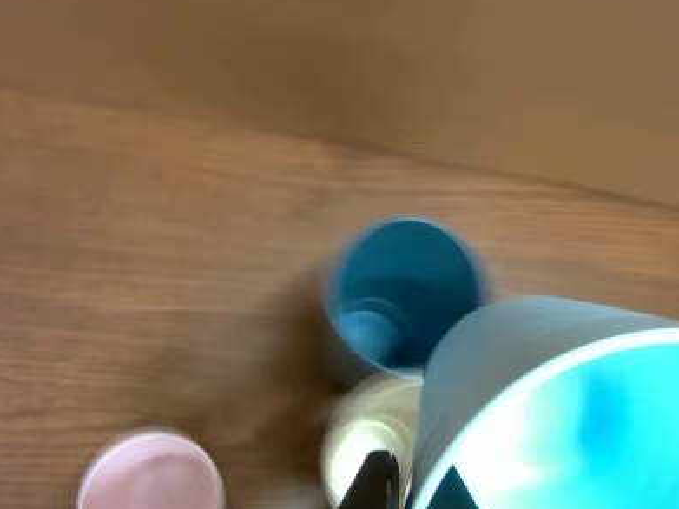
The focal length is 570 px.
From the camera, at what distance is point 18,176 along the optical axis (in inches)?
18.48

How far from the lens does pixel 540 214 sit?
519 mm

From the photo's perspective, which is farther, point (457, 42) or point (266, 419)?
point (266, 419)

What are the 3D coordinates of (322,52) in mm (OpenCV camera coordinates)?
(-11, -146, 419)

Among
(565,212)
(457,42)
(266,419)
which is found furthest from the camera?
(565,212)

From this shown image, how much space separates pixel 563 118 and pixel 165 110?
33.2 centimetres

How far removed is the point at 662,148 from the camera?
0.46 metres

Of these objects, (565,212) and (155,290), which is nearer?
(155,290)

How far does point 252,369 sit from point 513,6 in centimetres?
31.7

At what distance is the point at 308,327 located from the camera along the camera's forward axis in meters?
0.46

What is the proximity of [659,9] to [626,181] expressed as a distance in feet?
0.69

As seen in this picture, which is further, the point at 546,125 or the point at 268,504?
the point at 546,125

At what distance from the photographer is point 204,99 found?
1.599ft

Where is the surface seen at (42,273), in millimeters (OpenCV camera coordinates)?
(-217, 15, 447)

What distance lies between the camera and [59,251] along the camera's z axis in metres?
0.45

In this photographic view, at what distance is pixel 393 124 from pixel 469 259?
200mm

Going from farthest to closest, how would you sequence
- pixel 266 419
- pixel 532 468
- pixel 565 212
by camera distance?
1. pixel 565 212
2. pixel 266 419
3. pixel 532 468

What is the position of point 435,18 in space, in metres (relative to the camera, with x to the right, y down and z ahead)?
(0.065, -0.158, 0.377)

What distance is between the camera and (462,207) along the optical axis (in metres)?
0.51

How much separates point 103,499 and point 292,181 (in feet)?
0.91

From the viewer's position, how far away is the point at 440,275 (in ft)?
1.14

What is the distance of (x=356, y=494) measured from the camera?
0.248 feet

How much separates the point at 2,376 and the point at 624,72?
0.49 meters
